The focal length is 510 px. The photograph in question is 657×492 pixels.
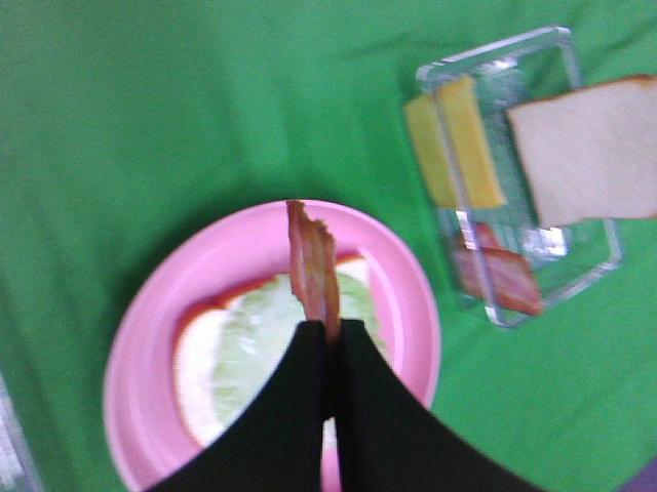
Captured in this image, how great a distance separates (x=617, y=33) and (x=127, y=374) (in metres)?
0.499

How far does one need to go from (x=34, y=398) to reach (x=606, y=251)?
46.0cm

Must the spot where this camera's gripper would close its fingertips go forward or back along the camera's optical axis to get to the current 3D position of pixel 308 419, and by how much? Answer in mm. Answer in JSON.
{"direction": "back", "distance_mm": 44}

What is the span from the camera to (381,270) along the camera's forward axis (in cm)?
35.1

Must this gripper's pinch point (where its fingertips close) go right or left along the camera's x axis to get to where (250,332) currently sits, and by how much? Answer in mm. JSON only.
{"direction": "left", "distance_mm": 45}

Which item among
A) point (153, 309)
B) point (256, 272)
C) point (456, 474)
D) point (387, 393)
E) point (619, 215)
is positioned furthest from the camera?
point (619, 215)

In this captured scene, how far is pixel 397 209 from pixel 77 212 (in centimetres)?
21.3

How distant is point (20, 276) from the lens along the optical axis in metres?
0.278

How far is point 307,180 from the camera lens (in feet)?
1.141

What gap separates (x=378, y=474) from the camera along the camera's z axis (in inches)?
2.42

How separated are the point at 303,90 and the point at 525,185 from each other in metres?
0.208

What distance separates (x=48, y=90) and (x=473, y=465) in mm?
302

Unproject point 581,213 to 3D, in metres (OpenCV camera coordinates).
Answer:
(0.198, -0.008, 0.396)

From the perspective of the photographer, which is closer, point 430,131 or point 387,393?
point 387,393

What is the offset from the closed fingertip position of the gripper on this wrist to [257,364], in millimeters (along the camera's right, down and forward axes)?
(-42, 53, 183)

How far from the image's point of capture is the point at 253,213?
29.9cm

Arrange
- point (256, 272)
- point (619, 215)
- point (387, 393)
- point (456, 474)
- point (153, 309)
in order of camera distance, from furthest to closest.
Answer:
point (619, 215)
point (256, 272)
point (153, 309)
point (387, 393)
point (456, 474)

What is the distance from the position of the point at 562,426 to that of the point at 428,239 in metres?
0.217

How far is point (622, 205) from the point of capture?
14.55 inches

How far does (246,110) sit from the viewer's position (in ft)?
1.088

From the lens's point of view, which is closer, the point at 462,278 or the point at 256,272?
the point at 256,272

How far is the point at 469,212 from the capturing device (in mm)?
346

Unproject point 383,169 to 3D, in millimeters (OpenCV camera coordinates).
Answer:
(42, -40, 372)

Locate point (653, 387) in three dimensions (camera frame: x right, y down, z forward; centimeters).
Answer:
(31.9, 16.1, 49.8)

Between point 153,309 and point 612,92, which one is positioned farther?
point 612,92

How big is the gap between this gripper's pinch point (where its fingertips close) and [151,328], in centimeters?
20.1

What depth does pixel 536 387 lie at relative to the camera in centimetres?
43.4
